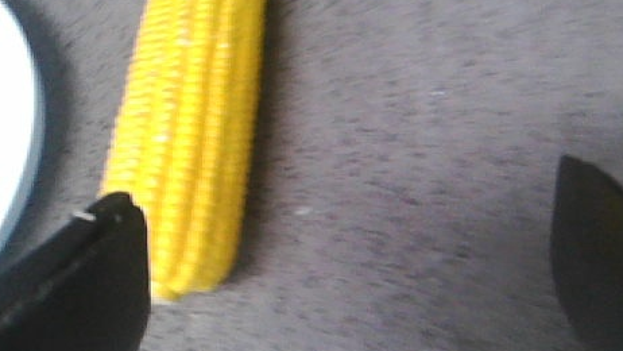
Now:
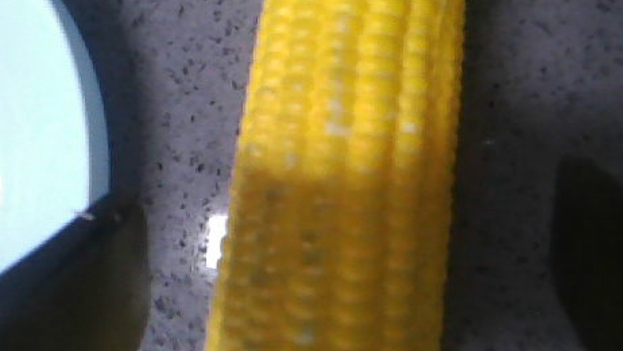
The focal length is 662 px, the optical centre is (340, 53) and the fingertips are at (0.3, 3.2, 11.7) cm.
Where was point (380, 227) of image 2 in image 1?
[206, 88]
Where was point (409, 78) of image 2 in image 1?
[224, 22]
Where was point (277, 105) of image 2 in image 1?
[152, 37]
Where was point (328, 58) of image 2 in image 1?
[180, 11]
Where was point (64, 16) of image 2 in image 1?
[22, 33]
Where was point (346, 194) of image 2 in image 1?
[187, 71]
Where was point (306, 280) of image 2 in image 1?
[164, 110]
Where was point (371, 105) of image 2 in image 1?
[202, 32]
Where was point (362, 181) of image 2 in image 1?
[196, 66]
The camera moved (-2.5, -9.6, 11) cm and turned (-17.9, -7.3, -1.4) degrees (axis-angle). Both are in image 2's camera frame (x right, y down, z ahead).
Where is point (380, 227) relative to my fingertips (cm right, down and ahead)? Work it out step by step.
Match in image 1: (206, 88)
Lens distortion: small
Without the rotation = (206, 88) rotated by (17.9, 7.3, 1.4) degrees = (291, -124)
Shift in y = -124 − 227 = -351 px
Pixels from centre = -124 − 53 = -177 px
Depth = (focal length × move down − pixels from centre × move ahead) / shift = (662 × (-9.6) − (-177) × 11) / (-351) = (-6355.2 − (-1947)) / (-351) = -4408.2 / (-351) = 12.6 cm
Right of the camera = (x − centre x) × depth / focal length = (380 − 340) × 12.6 / 662 = 0.8 cm
Down from the camera = (y − centre y) × depth / focal length = (227 − 53) × 12.6 / 662 = 3.3 cm
From the fingertips = (right, down, depth) − fingertips = (0.8, 3.3, 12.6) − (0.3, 3.2, 11.7) = (0.5, 0.1, 0.9) cm
Between the fingers? maybe
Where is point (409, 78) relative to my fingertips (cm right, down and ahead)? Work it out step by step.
Match in image 1: (224, 22)
Lens distortion: small
Without the rotation = (224, 22) rotated by (17.9, 7.3, 1.4) degrees = (309, -196)
Shift in y = -196 − 78 = -274 px
Pixels from centre = -196 − 53 = -249 px
Depth = (focal length × move down − pixels from centre × move ahead) / shift = (662 × (-9.6) − (-249) × 11) / (-274) = (-6355.2 − (-2739)) / (-274) = -3616.2 / (-274) = 13.2 cm
Right of the camera = (x − centre x) × depth / focal length = (409 − 340) × 13.2 / 662 = 1.4 cm
Down from the camera = (y − centre y) × depth / focal length = (78 − 53) × 13.2 / 662 = 0.5 cm
From the fingertips = (right, down, depth) − fingertips = (1.4, 0.5, 13.2) − (0.3, 3.2, 11.7) = (1.1, -2.7, 1.5) cm
Between the fingers? no
